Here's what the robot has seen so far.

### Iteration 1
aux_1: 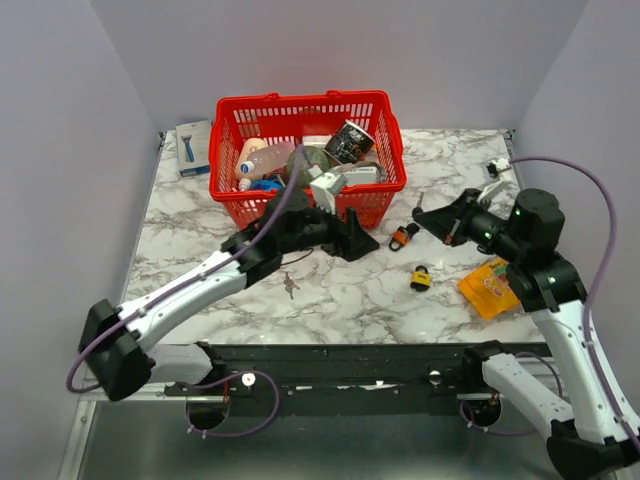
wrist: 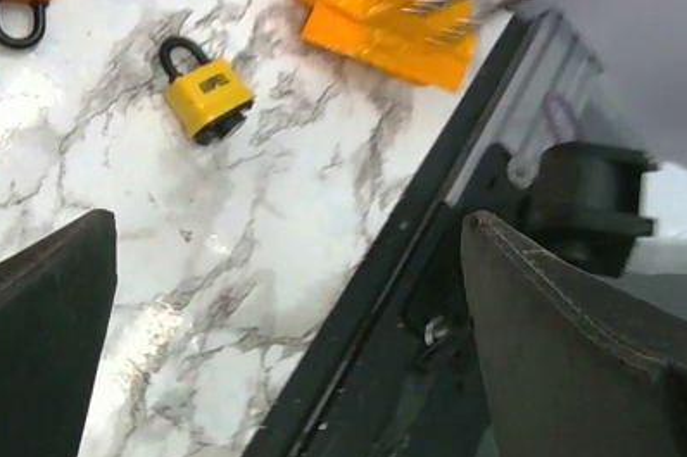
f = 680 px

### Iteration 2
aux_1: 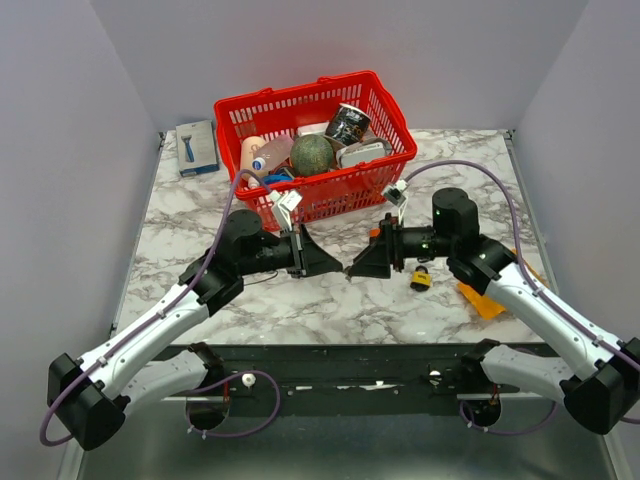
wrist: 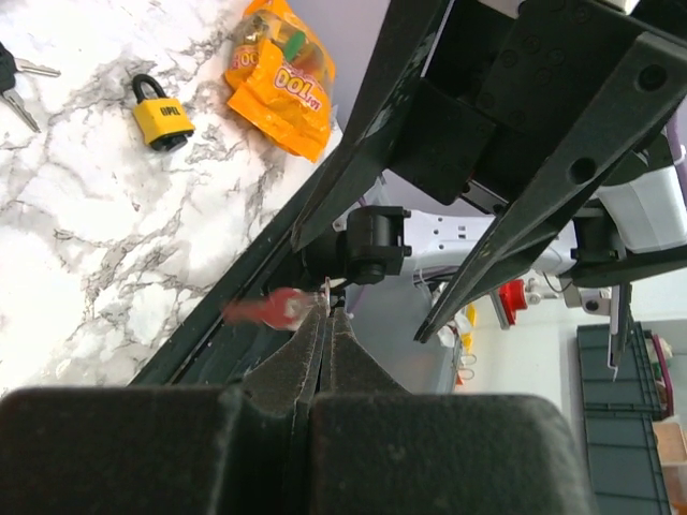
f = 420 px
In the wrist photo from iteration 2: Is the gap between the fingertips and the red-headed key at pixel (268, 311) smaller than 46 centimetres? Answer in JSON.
{"estimate": true}
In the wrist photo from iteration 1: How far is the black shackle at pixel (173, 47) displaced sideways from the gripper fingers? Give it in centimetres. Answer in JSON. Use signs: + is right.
{"right_cm": -8.6}
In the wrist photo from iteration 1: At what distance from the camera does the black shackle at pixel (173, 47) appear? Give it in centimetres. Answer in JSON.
{"estimate_cm": 42.9}
